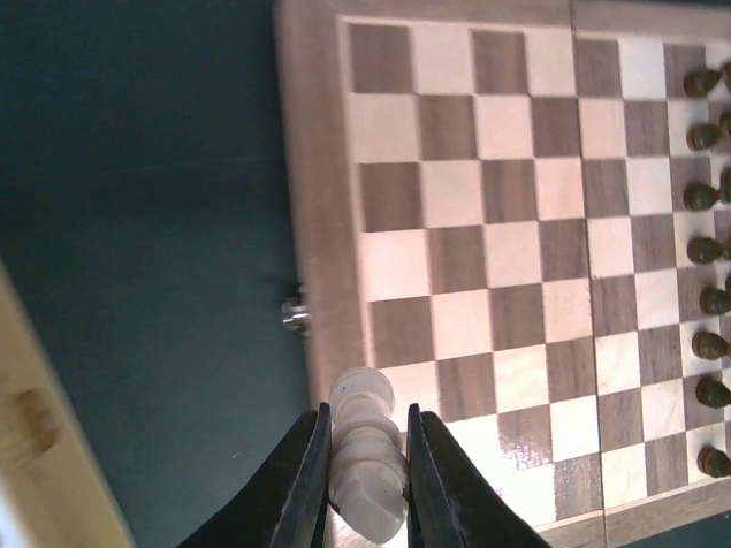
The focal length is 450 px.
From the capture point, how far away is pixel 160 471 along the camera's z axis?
0.201 metres

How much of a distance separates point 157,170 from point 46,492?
131 millimetres

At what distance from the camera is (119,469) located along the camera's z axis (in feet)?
0.644

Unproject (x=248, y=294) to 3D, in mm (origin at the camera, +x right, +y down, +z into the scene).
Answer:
(-55, 9, 210)

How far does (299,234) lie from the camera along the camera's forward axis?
0.198 metres

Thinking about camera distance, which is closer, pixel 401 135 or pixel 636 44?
pixel 401 135

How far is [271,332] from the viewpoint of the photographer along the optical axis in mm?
213

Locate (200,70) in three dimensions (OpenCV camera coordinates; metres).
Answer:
(-0.075, -0.092, 0.204)

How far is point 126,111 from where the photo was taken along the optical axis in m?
0.196

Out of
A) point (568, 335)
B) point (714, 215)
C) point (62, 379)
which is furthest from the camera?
point (714, 215)

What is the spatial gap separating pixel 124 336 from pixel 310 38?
5.98 inches

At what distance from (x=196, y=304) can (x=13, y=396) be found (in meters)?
0.073

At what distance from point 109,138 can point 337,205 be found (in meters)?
0.103

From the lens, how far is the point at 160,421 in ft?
0.659

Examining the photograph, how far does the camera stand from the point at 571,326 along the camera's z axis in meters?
0.227

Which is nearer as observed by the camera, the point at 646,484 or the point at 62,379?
the point at 62,379

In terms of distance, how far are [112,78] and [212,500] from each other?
19.4 centimetres

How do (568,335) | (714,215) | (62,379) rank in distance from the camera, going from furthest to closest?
1. (714,215)
2. (568,335)
3. (62,379)

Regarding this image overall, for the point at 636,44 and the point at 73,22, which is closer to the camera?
the point at 73,22

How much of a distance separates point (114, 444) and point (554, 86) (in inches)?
10.45

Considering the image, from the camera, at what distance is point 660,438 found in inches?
9.57

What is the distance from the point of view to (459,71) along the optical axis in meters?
0.210

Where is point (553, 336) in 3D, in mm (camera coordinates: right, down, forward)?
(94, 31, 224)
